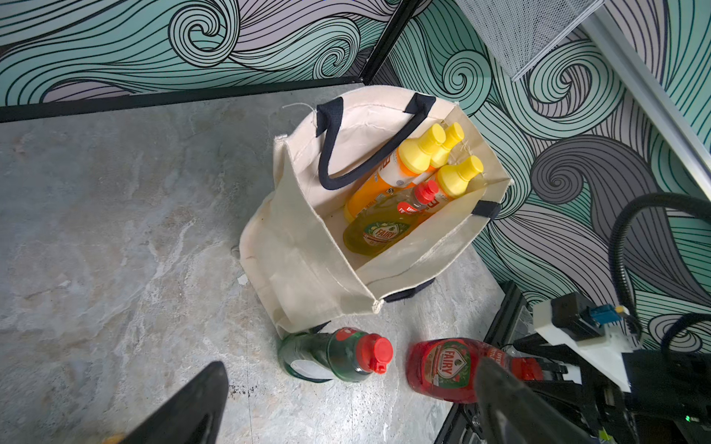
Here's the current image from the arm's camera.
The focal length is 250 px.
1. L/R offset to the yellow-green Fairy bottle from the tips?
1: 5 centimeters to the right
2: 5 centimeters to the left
1: 5 centimeters to the right
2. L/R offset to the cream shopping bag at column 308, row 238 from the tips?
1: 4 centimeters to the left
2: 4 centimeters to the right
1: 4 centimeters to the left
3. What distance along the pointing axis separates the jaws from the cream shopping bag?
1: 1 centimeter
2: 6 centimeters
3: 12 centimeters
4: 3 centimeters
3: 12 centimeters
